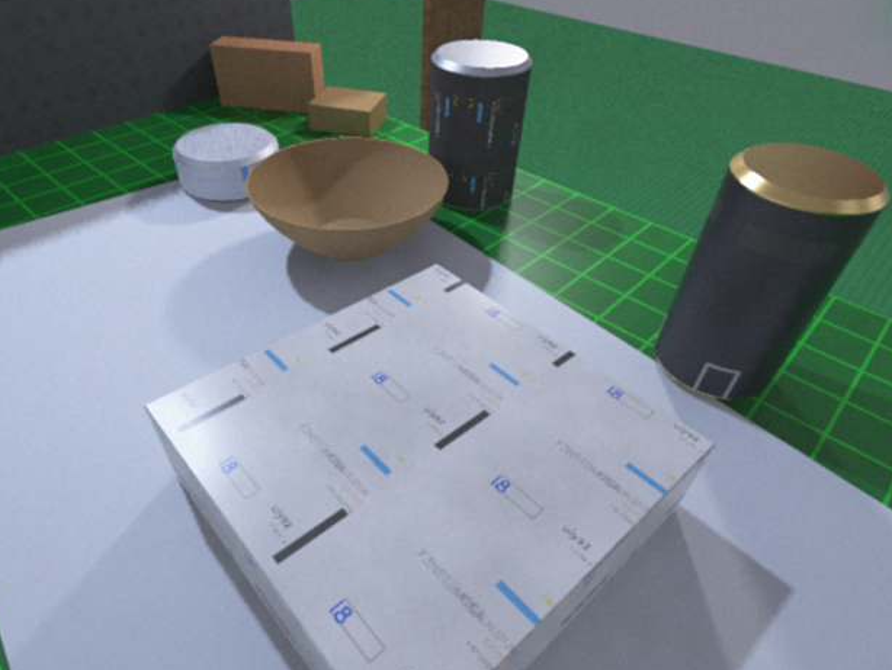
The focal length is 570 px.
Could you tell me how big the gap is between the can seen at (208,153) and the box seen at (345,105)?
~86 mm
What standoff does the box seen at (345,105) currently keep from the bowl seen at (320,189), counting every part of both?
~128 mm
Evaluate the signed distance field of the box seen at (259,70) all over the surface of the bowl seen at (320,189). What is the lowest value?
~192 mm
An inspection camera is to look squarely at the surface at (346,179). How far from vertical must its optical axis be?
~48 degrees
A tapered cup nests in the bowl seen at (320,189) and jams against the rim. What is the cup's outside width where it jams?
~137 mm
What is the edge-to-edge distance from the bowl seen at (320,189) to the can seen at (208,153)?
~38 mm
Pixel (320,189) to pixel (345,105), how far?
~169 mm
